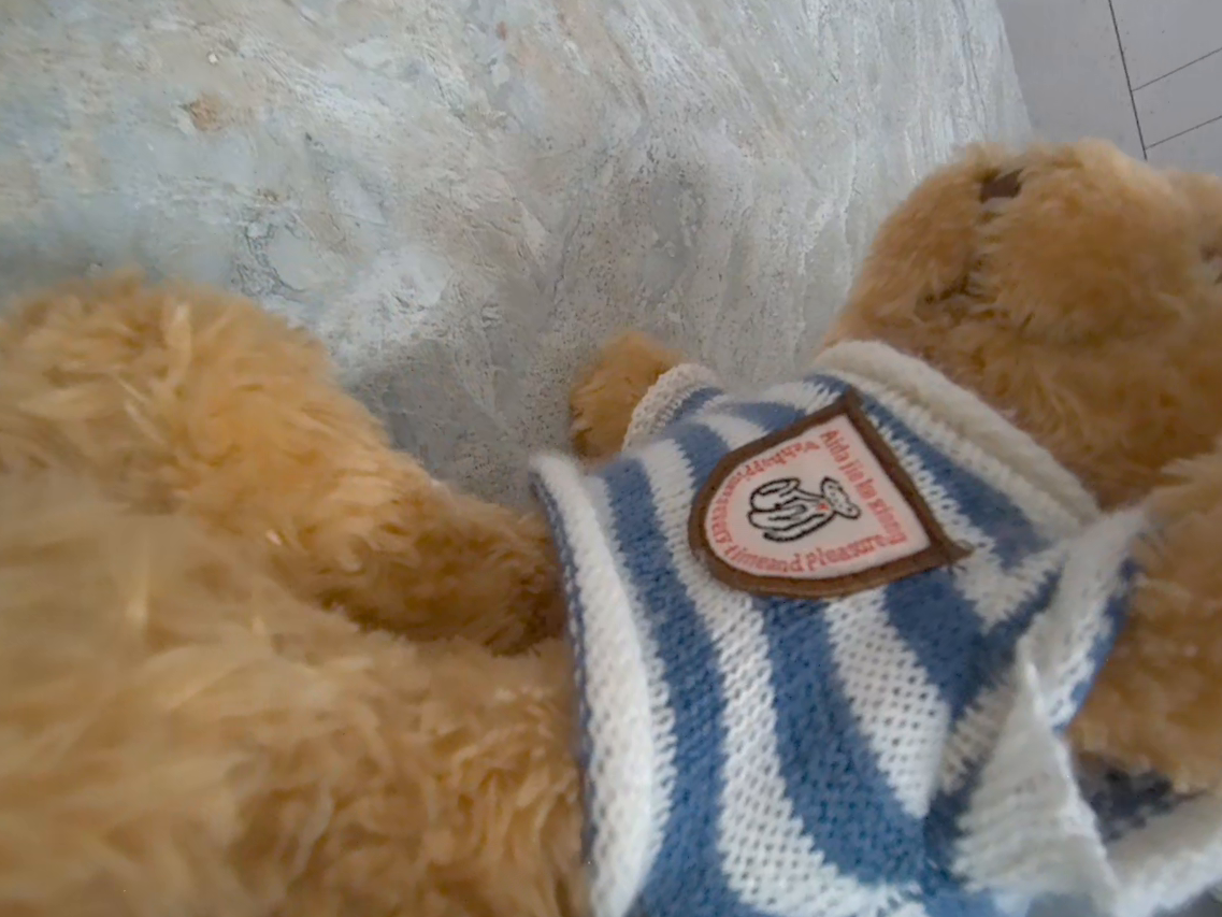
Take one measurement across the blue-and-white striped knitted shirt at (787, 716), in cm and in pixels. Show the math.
Actual size ~ 8.0 cm
Opposite edges: (589, 828), (1138, 518)
Size in the image = sqrt((1138 - 589)**2 + (828 - 518)**2) = 630 px
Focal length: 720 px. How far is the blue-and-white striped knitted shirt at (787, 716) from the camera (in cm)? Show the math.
Depth = focal length * actual size / size in the image = 720 * 8.0 / 630 = 9.1 cm
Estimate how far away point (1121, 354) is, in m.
0.128
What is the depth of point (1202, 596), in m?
0.085
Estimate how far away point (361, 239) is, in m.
0.176
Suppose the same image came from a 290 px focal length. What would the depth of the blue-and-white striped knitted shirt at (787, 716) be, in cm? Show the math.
Depth = focal length * actual size / size in the image = 290 * 8.0 / 630 = 3.7 cm
